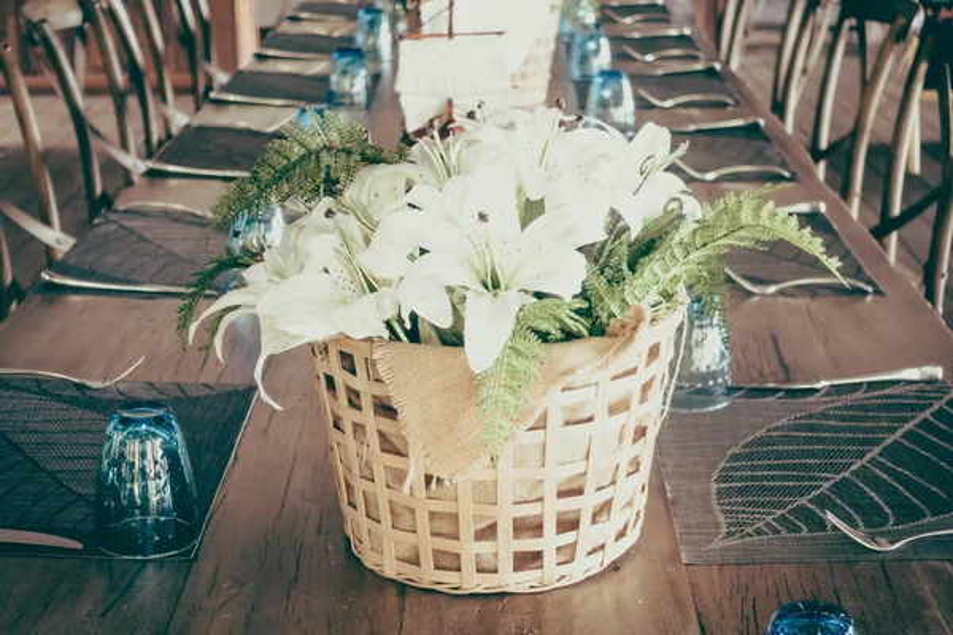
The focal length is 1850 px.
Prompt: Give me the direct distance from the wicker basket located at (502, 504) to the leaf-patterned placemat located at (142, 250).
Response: 0.82 meters

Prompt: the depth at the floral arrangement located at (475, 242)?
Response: Somewhere near 1.13 meters.

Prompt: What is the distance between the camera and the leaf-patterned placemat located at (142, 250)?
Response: It's about 1.88 meters away.

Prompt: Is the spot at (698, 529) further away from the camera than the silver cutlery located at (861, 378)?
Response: no

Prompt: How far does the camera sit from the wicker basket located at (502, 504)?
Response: Somewhere near 1.17 meters.

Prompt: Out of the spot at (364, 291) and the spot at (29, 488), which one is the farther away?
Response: My answer is the spot at (29, 488).

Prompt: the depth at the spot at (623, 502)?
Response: The depth is 1.22 meters.

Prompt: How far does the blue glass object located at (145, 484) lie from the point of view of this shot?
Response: The blue glass object located at (145, 484) sits about 1.26 meters away.

